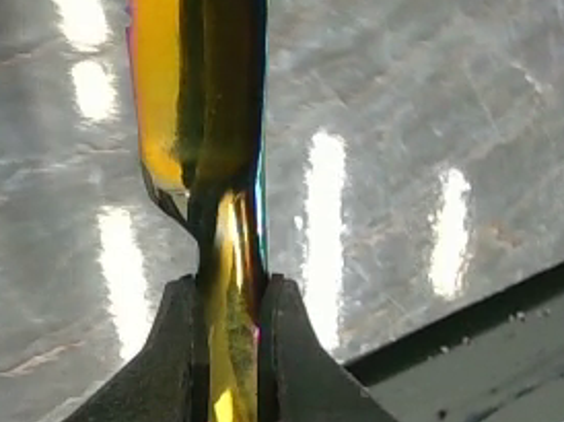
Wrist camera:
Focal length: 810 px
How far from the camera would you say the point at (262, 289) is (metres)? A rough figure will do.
Roughly 0.13 metres.
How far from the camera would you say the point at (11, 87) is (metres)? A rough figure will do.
Roughly 0.18 metres.
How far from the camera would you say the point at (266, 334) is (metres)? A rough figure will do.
Roughly 0.12 metres.
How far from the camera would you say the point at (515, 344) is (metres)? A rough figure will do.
Roughly 0.39 metres.
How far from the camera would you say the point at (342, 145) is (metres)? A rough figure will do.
Roughly 0.25 metres.
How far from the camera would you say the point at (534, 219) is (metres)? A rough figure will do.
Roughly 0.34 metres.
